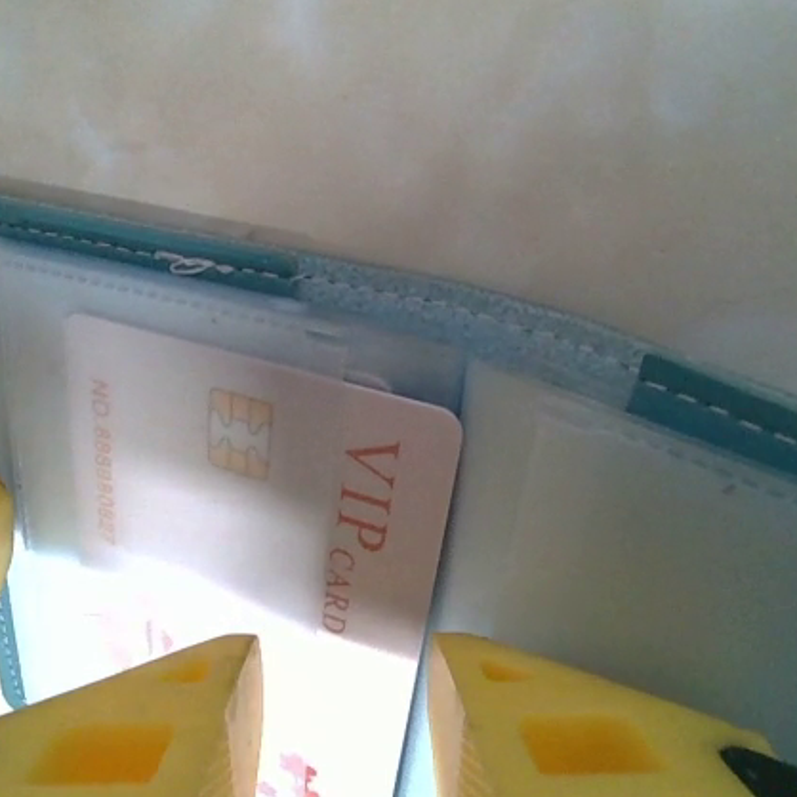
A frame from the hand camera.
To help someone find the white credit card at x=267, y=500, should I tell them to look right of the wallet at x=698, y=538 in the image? No.
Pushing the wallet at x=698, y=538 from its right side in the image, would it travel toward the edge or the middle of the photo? The middle.
